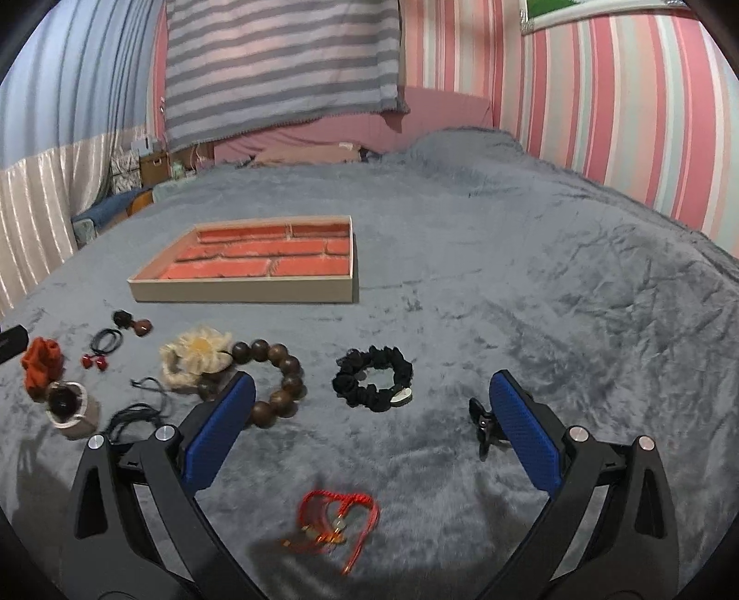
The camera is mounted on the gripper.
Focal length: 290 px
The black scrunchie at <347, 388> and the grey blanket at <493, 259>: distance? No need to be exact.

approximately 0.35 m

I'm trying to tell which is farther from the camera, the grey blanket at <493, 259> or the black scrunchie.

the grey blanket

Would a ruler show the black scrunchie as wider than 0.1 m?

no

